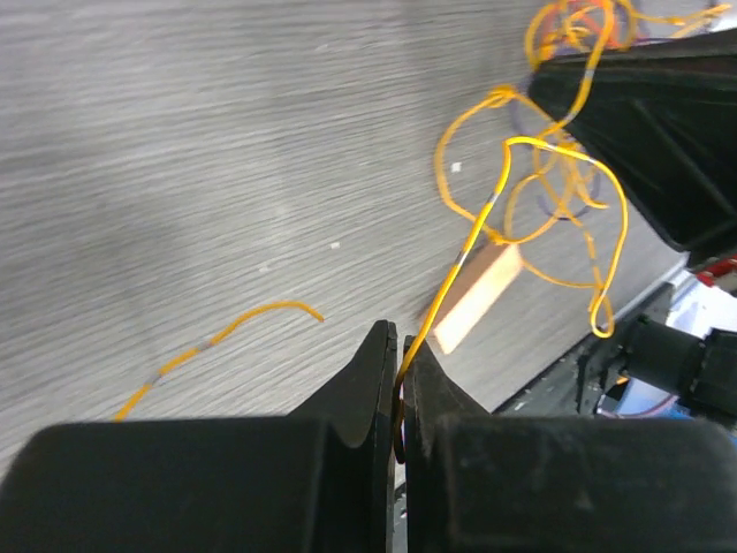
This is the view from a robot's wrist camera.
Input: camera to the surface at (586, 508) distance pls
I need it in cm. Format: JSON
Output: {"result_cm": 2.9}
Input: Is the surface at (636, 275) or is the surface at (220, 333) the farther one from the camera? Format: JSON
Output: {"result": "surface at (636, 275)"}
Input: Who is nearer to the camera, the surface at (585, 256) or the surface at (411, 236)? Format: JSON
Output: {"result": "surface at (411, 236)"}
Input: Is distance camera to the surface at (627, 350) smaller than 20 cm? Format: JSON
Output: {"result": false}
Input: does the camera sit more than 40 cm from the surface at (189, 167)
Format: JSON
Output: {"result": false}
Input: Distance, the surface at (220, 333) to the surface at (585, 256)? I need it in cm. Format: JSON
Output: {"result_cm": 30.0}
